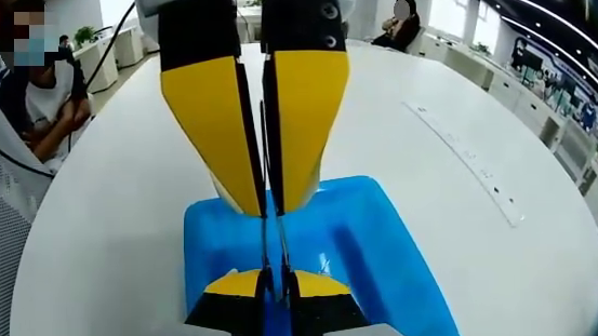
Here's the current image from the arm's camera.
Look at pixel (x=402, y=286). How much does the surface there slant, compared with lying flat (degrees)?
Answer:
84
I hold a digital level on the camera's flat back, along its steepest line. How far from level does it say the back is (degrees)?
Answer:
48
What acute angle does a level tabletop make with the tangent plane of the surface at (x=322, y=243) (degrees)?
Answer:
5
